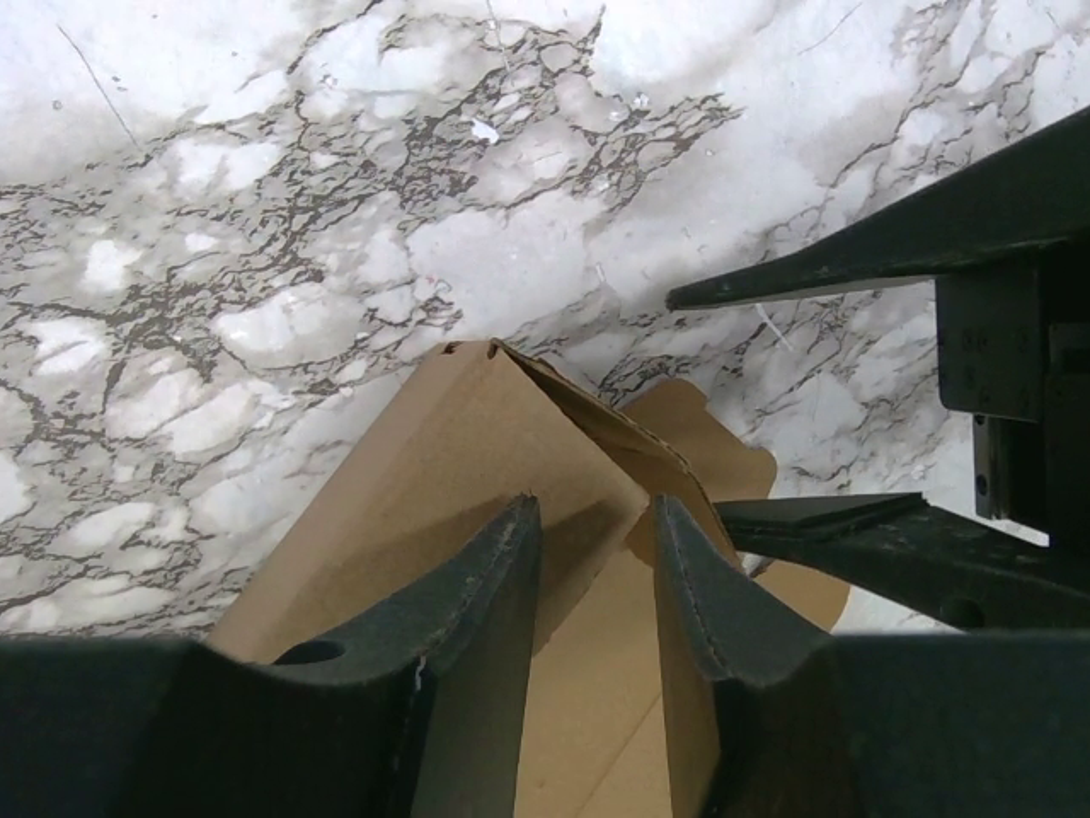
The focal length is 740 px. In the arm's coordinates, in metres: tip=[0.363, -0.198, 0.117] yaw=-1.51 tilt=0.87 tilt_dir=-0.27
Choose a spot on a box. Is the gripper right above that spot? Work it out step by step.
Box: pixel (489, 433)
Spot straight below the gripper: (582, 504)
Gap right in the picture ~ -0.019 m
Gap up in the picture ~ 0.016 m
Picture right, in the arm's axes = (cos(yaw), sin(yaw)) = (cos(-1.51), sin(-1.51)) = (0.061, -0.998)
Picture up, in the arm's axes = (-sin(yaw), cos(yaw)) = (0.998, 0.061)
Move = gap right * picture right + gap up * picture up = -0.019 * (0.061, -0.998) + 0.016 * (0.998, 0.061) = (0.015, 0.020) m
New position = tip + move = (0.363, -0.198) + (0.015, 0.020) = (0.378, -0.178) m
Length of the move = sqrt(0.015**2 + 0.020**2) = 0.025 m
Lined up (within 0.02 m)? 0.025 >= 0.02, so no
